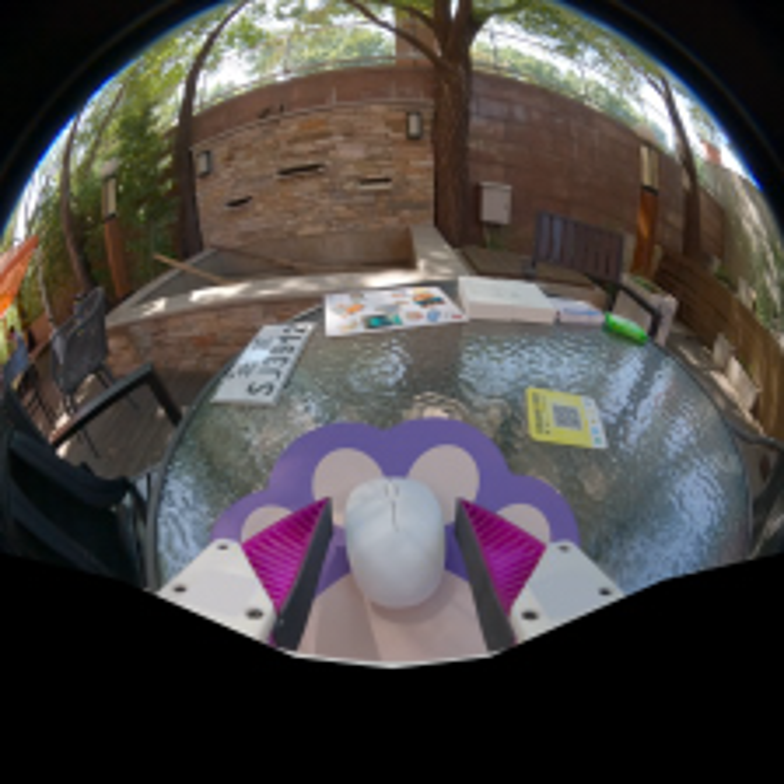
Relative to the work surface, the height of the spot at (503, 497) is 0mm.
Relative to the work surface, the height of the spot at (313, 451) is 0mm.
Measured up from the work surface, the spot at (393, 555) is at 48mm.
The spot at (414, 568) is 44mm above the work surface.
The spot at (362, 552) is 43mm above the work surface.
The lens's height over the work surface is 201mm.
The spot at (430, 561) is 41mm above the work surface.
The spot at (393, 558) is 47mm above the work surface.
